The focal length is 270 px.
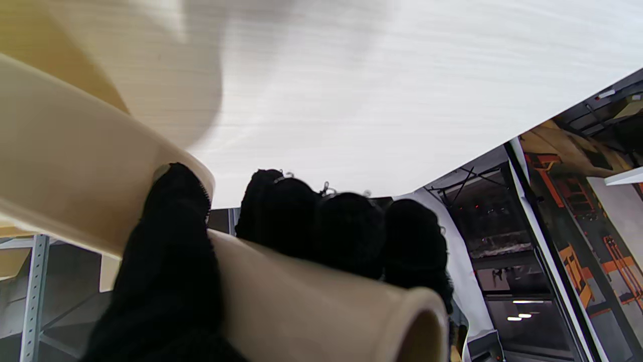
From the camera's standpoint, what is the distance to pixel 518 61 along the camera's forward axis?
201mm

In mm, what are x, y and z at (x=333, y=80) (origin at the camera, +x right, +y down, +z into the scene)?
(16, -75, 193)

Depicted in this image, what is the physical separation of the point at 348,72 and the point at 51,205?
17.1cm

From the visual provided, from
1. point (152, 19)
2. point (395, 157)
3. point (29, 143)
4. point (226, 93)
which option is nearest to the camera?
point (29, 143)

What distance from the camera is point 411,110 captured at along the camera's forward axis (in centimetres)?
24.5

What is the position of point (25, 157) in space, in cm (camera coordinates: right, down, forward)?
(-8.5, -0.9, 8.0)

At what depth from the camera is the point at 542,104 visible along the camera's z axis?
0.871 feet

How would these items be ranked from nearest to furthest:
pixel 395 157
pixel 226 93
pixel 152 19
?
pixel 152 19 < pixel 226 93 < pixel 395 157

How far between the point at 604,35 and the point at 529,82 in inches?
1.98

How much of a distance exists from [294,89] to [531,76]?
193 millimetres

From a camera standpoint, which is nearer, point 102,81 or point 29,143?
point 29,143

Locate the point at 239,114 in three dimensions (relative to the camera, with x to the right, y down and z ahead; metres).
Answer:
(-0.056, -0.057, 0.215)

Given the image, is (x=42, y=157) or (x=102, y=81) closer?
(x=42, y=157)

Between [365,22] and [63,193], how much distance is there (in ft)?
0.518

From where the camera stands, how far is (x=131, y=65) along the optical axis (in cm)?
15.8

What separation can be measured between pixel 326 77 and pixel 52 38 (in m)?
0.152

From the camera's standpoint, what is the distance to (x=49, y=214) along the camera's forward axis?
0.271 feet

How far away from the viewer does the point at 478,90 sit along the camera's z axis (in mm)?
229

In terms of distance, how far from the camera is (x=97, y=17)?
128 millimetres

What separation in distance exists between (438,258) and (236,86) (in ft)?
0.536

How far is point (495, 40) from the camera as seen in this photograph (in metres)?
0.178

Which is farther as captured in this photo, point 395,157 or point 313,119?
point 395,157

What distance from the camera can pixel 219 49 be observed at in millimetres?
155
